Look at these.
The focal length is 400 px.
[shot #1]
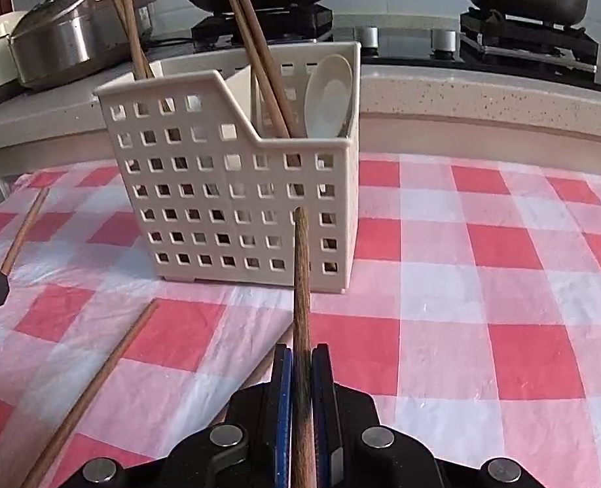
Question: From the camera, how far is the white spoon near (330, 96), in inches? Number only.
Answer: 10.0

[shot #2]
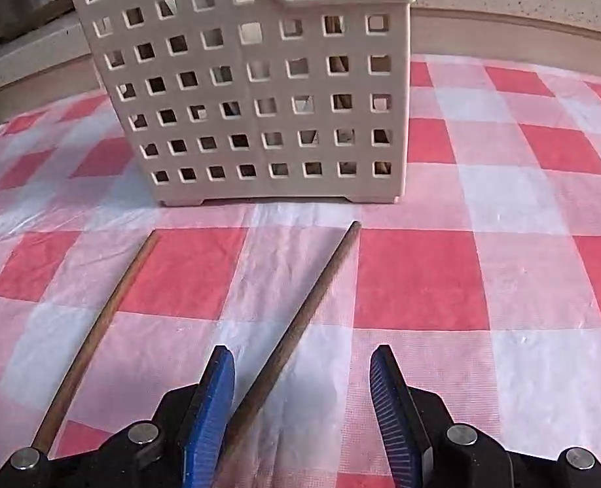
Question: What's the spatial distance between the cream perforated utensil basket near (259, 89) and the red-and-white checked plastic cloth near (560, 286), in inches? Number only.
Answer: 6.3

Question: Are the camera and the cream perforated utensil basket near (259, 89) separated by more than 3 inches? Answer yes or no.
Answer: Yes

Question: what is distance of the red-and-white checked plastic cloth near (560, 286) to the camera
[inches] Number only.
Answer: 6.1

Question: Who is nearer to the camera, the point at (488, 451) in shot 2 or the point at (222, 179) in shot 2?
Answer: point at (488, 451) in shot 2

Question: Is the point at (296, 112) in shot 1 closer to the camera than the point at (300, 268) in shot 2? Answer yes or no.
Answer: No

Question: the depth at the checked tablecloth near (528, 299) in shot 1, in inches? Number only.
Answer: 9.6

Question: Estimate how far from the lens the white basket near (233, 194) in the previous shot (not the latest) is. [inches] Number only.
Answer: 9.2

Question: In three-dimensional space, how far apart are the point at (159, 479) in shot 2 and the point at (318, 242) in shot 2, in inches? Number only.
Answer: 5.5

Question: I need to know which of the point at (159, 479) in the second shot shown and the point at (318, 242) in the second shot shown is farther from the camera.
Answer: point at (318, 242) in the second shot shown

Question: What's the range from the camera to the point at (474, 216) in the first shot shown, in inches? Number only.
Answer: 13.0

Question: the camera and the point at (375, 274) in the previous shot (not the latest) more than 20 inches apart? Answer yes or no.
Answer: No

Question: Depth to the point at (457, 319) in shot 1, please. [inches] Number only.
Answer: 9.3

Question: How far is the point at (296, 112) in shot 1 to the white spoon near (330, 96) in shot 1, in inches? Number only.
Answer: 1.2

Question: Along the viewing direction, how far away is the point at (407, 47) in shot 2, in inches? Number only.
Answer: 5.7

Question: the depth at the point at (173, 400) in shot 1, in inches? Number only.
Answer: 8.0

